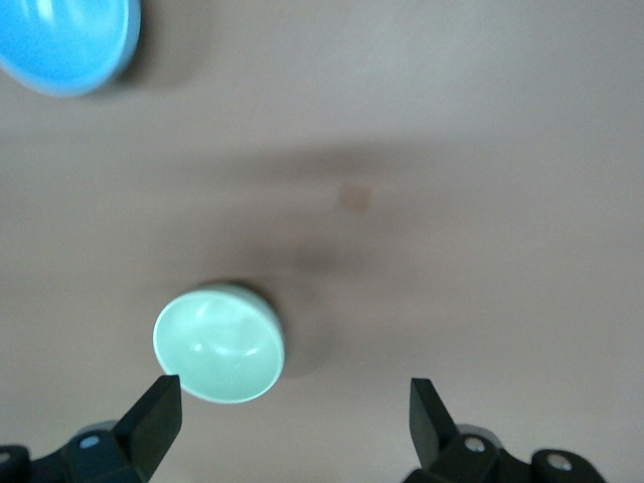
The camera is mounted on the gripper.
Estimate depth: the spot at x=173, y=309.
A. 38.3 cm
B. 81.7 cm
A.

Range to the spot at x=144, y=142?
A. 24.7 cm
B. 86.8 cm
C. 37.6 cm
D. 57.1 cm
C.

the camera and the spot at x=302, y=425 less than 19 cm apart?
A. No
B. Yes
A.

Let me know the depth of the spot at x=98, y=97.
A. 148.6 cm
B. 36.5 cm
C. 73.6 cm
B.

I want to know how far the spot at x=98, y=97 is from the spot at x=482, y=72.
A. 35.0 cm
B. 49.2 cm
A.

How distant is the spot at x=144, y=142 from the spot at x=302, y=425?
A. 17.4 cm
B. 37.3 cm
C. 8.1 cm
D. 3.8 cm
B.

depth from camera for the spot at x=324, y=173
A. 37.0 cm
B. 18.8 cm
A.

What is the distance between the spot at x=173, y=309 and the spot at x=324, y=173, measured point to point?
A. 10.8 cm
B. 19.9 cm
B.

